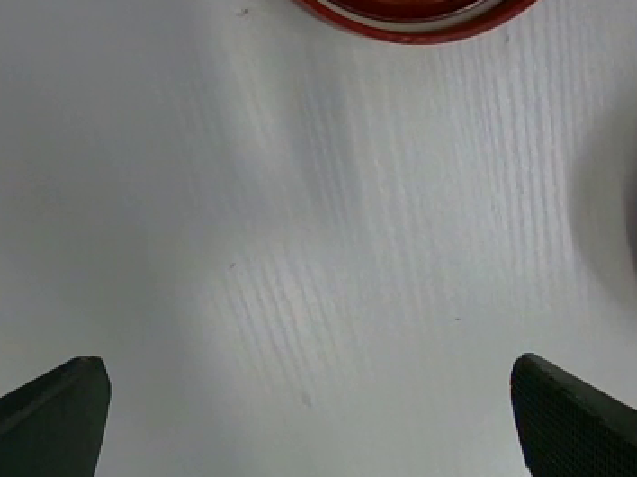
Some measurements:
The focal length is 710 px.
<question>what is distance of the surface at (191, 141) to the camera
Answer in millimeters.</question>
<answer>Estimated at 225 mm.</answer>
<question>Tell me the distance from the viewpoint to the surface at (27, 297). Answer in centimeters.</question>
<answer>Its depth is about 22.7 cm.</answer>
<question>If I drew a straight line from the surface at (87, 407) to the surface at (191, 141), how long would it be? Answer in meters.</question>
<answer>Approximately 0.112 m.</answer>
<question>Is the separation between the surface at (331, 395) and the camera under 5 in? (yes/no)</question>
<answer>No.</answer>
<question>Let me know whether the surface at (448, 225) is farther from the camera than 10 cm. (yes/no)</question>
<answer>Yes.</answer>
